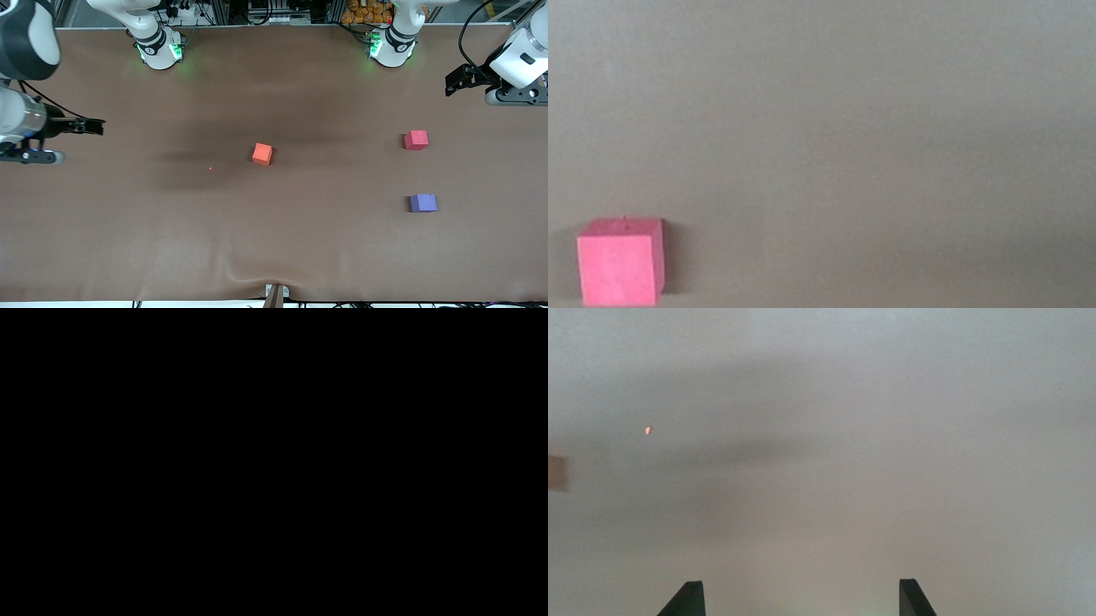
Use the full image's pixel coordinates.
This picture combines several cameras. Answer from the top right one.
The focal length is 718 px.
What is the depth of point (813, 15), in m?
0.573
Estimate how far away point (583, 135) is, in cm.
60.3
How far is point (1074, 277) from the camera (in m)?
0.626
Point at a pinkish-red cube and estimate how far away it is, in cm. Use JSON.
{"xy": [622, 261], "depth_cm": 57.0}
